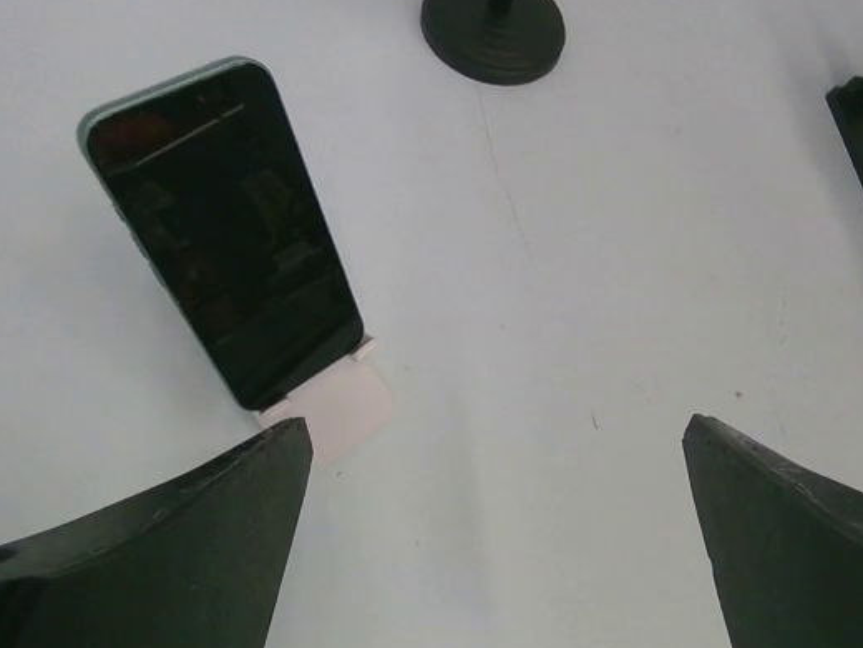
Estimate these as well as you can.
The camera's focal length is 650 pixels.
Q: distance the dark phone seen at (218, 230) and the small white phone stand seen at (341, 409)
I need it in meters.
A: 0.138 meters
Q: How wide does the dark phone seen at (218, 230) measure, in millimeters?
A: 71 millimeters
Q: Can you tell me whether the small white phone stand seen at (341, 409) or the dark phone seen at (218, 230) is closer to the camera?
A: the dark phone
